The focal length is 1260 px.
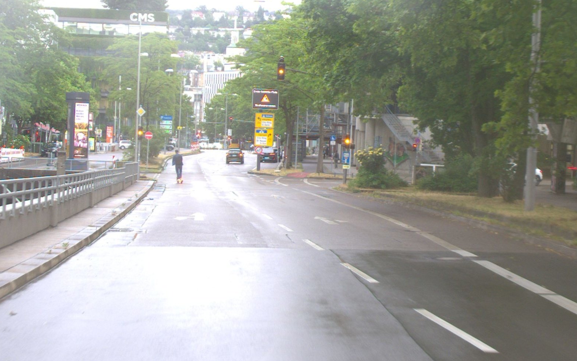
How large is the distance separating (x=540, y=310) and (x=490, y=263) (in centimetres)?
655

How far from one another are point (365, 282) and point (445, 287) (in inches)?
46.3

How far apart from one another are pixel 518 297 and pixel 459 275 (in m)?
2.83

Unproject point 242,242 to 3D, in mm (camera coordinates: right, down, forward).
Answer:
(-865, 1158, 23886)

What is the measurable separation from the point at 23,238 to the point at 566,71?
22.7 metres

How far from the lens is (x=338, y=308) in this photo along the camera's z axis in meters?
13.5

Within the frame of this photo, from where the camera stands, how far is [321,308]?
13.4 meters

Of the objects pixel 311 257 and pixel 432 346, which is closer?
pixel 432 346

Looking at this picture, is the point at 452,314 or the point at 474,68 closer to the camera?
the point at 452,314

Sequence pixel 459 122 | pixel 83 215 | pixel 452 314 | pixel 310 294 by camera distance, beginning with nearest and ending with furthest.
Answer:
pixel 452 314, pixel 310 294, pixel 83 215, pixel 459 122

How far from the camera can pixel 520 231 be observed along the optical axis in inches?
1112

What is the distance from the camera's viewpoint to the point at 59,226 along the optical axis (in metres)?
24.4

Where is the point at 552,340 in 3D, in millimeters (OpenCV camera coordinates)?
(2363, 1420, 11383)

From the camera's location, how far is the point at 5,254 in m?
17.6

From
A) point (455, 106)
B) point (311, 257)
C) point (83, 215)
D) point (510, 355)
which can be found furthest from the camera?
point (455, 106)

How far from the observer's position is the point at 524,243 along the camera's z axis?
83.5ft

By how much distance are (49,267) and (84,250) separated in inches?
159

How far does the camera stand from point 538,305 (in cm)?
1378

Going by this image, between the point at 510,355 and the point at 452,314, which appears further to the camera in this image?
the point at 452,314

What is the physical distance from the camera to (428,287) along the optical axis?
1575cm

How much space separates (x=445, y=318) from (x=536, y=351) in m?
2.23

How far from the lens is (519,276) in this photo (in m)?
17.7

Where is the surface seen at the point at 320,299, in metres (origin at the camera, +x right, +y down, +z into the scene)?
(0.35, 1.33, 14.16)
